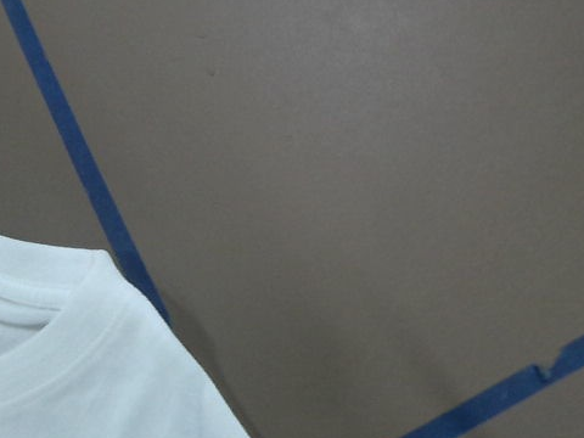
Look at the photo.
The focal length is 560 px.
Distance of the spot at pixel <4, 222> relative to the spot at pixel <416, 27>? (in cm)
Around 21.5 cm.

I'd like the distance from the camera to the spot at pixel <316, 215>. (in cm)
Around 24.7 cm.

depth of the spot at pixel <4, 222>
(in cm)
Around 26.5 cm.

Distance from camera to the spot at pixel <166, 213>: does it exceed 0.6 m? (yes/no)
No.

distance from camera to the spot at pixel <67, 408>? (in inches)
Around 9.5 in.

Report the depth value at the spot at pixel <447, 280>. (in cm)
Around 23.4 cm.

